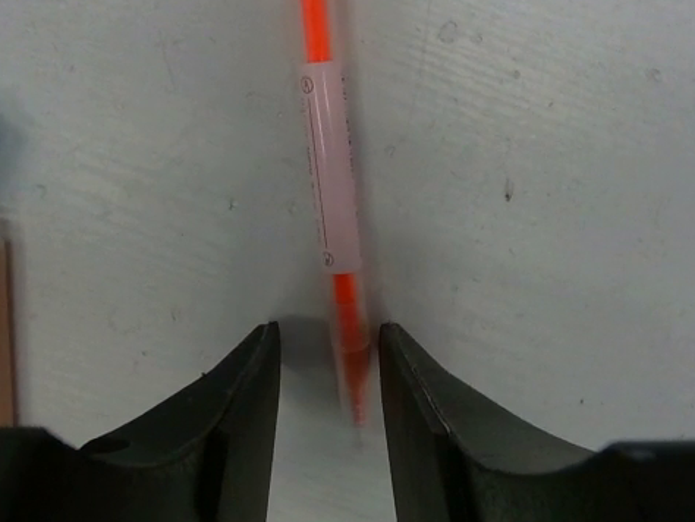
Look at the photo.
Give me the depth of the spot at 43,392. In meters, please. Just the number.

0.160

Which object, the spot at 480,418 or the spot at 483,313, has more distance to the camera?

spot at 483,313

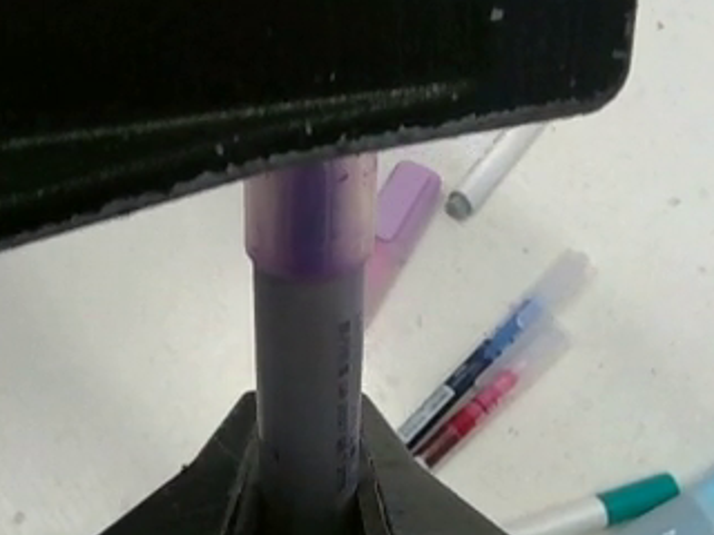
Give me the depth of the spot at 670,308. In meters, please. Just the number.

0.382

